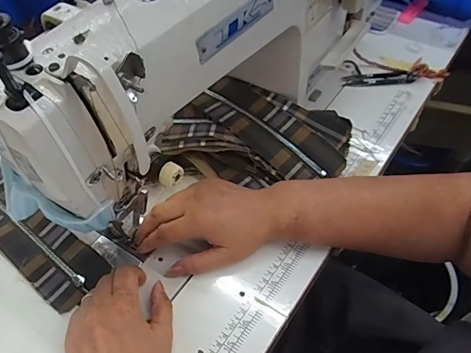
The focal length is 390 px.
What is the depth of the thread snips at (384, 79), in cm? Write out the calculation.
Endpoints: (342, 81), (417, 76)
True span ≈ 10.9 cm
Span in pixels = √((417 - 342)² + (81 - 76)²) = 75 px
Distance = focal length · true span / span in pixels = 390 · 10.9 / 75 = 56.7 cm
